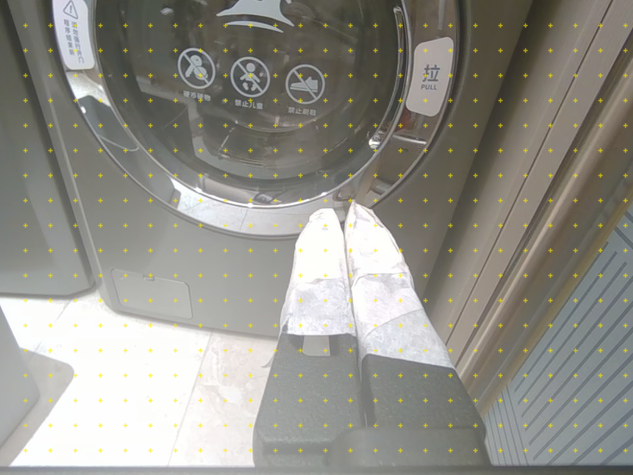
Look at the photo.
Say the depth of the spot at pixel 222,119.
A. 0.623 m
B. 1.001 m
A
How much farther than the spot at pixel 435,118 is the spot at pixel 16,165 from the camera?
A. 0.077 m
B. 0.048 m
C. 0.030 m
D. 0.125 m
D
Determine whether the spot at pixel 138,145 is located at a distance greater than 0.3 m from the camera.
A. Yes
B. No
A
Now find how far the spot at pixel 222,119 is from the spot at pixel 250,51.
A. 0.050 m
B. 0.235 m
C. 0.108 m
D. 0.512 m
C
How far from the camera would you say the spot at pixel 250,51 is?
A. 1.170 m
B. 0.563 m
B
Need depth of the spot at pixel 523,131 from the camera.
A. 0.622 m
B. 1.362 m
A
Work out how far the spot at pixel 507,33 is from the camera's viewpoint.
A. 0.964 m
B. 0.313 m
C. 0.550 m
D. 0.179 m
C
